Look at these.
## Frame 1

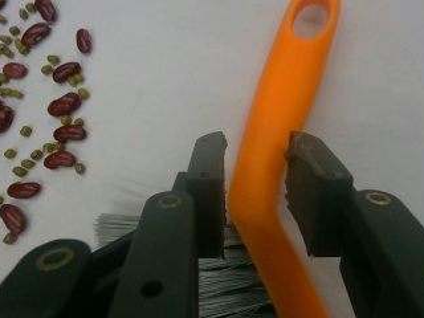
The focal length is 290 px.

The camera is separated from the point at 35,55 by 16.3 cm.
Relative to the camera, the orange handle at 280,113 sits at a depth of 11.5 cm.
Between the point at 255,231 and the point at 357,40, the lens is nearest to the point at 255,231.
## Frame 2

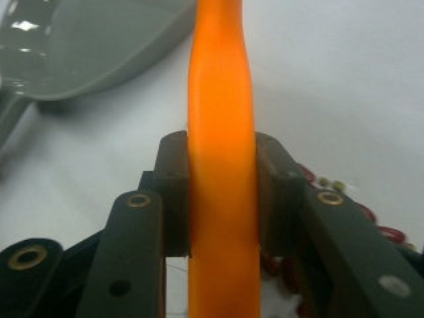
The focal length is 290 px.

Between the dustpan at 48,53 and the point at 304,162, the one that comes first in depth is the point at 304,162.
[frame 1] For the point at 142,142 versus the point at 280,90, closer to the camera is the point at 280,90.
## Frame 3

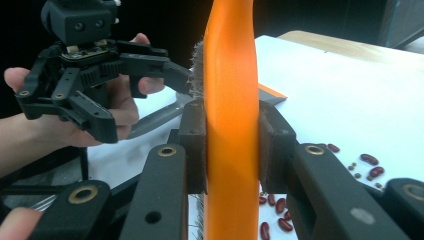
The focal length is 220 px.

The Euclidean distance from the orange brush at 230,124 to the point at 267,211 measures 18.1 cm.
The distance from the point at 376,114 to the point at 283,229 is 20.4 cm.
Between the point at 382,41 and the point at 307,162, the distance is 165.1 cm.
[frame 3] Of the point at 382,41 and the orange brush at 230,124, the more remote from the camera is the point at 382,41.
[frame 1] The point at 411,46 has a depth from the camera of 12.6 cm.
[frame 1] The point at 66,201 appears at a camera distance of 14.4 cm.
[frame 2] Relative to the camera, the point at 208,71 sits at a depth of 7.8 cm.
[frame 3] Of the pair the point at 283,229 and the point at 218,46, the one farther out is the point at 283,229.
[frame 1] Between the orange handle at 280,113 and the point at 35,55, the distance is 13.7 cm.
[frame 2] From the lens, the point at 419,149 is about 13.5 cm away.
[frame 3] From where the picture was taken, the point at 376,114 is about 28.6 cm away.
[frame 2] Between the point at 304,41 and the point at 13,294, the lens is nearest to the point at 13,294.
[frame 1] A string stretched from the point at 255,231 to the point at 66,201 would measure 9.3 cm.
